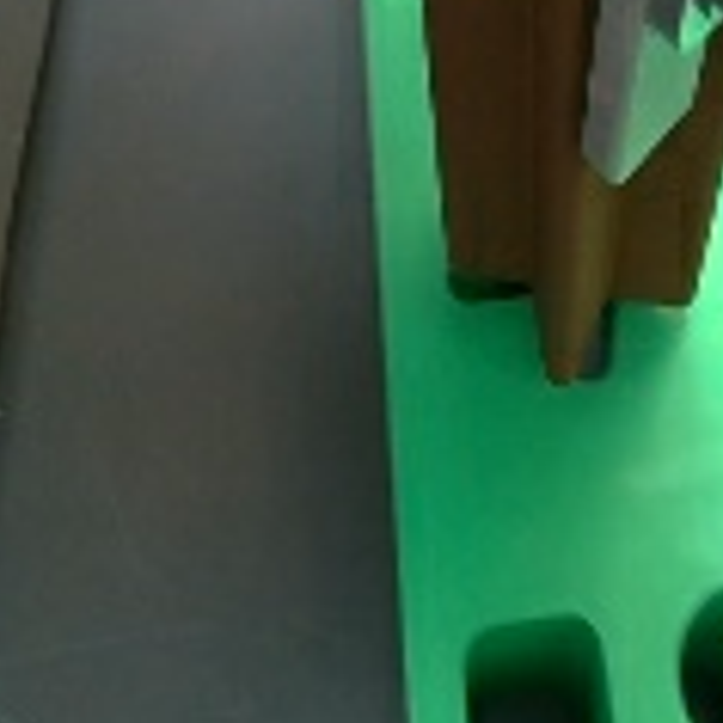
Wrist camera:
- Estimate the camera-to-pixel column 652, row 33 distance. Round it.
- 5 inches
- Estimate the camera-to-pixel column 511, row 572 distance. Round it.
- 7 inches
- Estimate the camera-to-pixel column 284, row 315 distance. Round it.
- 11 inches
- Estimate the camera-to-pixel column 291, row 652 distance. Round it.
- 9 inches
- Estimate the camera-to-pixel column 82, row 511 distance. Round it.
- 10 inches
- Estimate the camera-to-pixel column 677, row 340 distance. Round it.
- 8 inches
